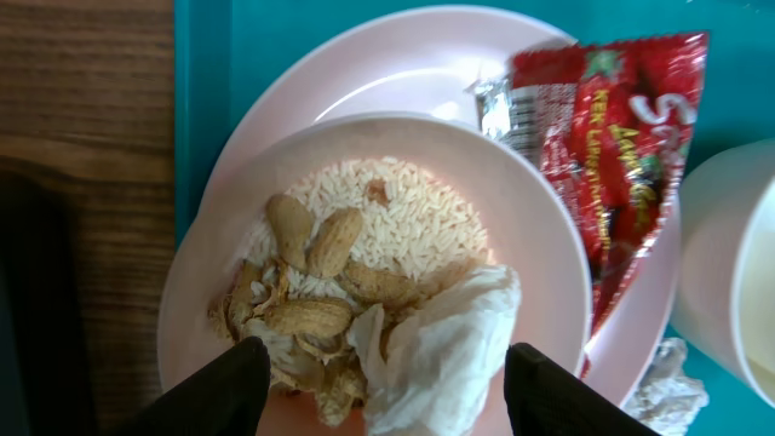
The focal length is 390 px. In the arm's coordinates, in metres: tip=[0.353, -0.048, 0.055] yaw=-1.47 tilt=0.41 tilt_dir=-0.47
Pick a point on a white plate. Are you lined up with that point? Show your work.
White plate: at (402, 64)
Where the gripper would land: (366, 317)
Offset right in the picture ≈ 0.016 m
Offset up in the picture ≈ 0.083 m
Picture right, in the arm's axes = (cos(yaw), sin(yaw)) = (cos(-1.47), sin(-1.47)) = (0.101, -0.995)
Picture up, in the arm's axes = (-sin(yaw), cos(yaw)) = (0.995, 0.101)
Move = offset right × picture right + offset up × picture up = 0.016 × (0.101, -0.995) + 0.083 × (0.995, 0.101) = (0.084, -0.008) m
Target = tip + move = (0.353, -0.048) + (0.084, -0.008) = (0.437, -0.056) m
Distance to move = √(0.084² + (-0.008)²) = 0.084 m
Lined up (within 0.02 m)? 0.084 ≥ 0.02, so no
